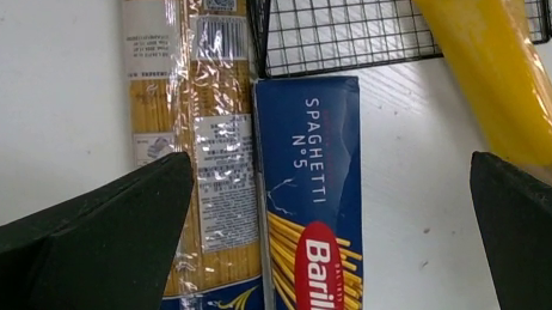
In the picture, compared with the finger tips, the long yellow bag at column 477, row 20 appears higher.
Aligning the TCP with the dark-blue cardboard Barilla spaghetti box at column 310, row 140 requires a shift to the left.
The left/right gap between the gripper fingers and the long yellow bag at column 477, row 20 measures 10 centimeters to the right.
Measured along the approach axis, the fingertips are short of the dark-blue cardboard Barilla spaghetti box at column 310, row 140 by 10 centimeters.
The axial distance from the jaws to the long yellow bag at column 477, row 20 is 18 centimeters.
